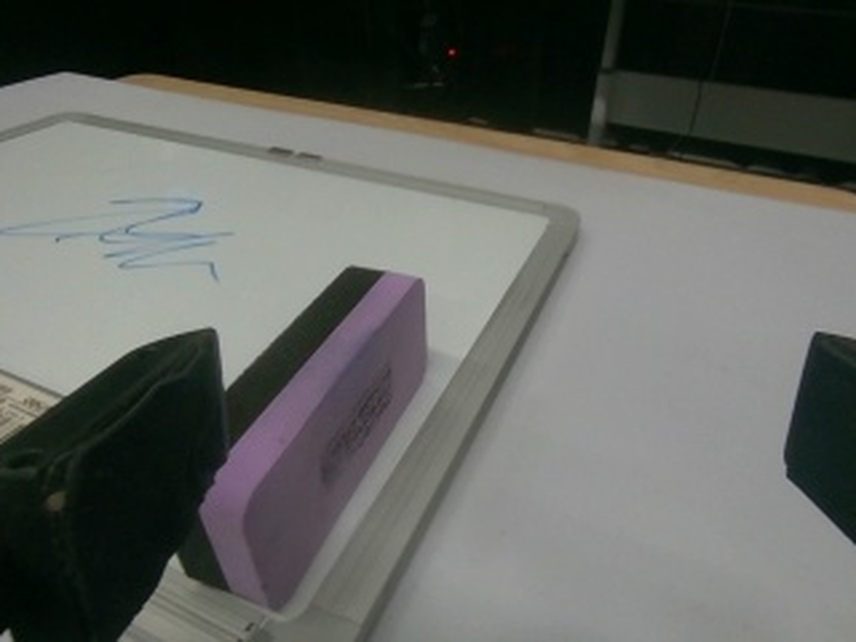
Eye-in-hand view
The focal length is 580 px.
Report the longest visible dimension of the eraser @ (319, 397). I'd guess 11.3 cm.
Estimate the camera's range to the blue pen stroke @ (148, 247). Roughly 32.1 cm from the viewpoint.
